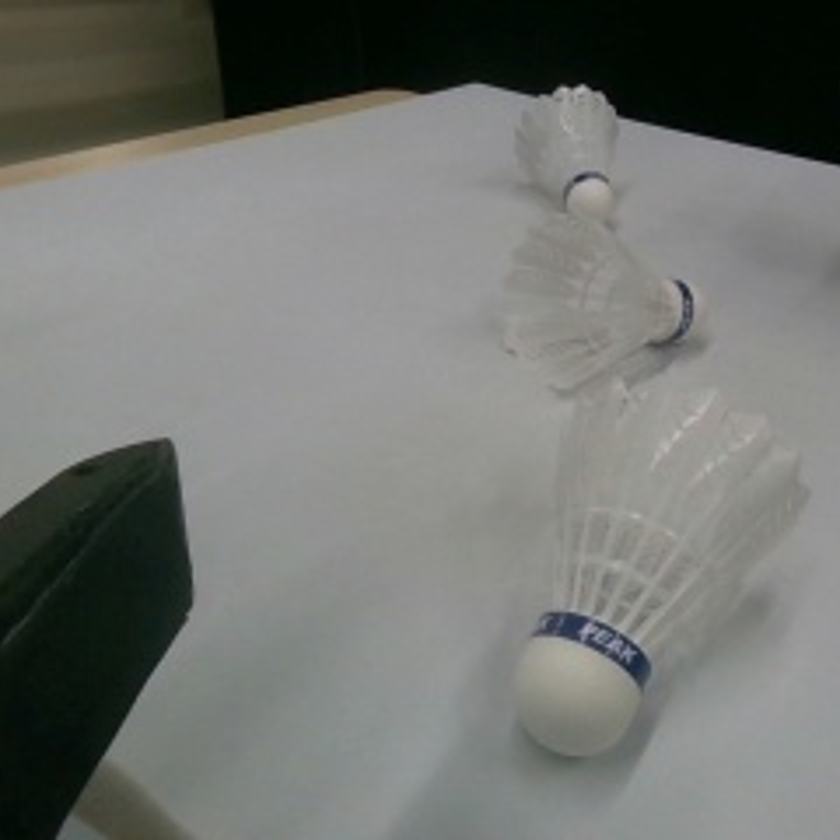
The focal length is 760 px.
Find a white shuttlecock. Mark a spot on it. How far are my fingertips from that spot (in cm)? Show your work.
Where the fingertips would meet: at (527, 470), depth ~ 11.4 cm
White shuttlecock: at (680, 488), depth ~ 17.0 cm
Forward = object depth - fingertip depth = 17.0 - 11.4 = 5.6 cm
Right of the fingertips ~ 3.9 cm
Down from the fingertips ~ 0.8 cm
Total distance = sqrt(forward**2 + right**2 + down**2) = sqrt(5.6**2 + 3.9**2 + 0.8**2) = 6.9 cm
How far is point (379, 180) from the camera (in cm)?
45.7
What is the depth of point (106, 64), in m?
1.40
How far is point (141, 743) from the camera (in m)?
0.16
